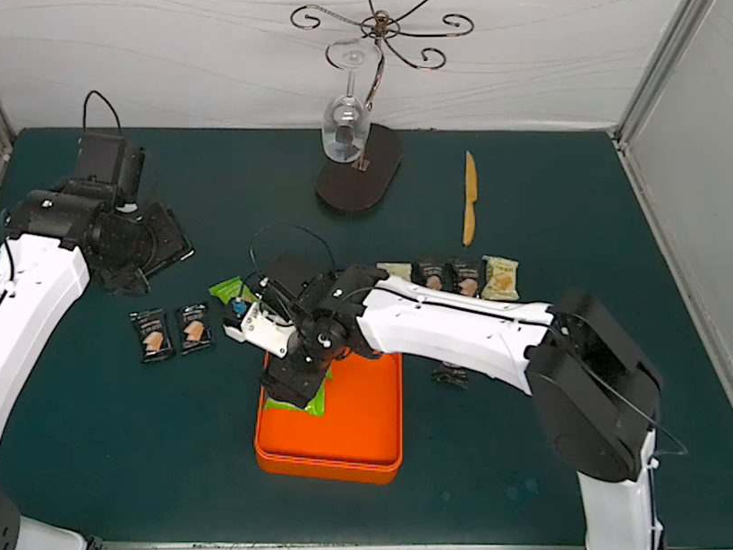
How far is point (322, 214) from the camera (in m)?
1.139
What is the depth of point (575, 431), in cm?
49.7
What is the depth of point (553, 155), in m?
1.207
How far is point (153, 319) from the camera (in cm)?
97.9
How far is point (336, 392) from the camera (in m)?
0.917
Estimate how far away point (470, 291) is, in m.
1.009
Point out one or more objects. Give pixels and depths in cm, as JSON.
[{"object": "yellow wooden knife", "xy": [471, 182], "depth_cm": 116.5}, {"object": "black scrolled glass stand", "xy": [356, 187], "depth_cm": 115.5}]
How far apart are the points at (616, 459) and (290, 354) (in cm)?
38.6
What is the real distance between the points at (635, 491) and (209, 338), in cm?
57.5
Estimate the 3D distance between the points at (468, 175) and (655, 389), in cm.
67.1
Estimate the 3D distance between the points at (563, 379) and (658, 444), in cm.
16.2
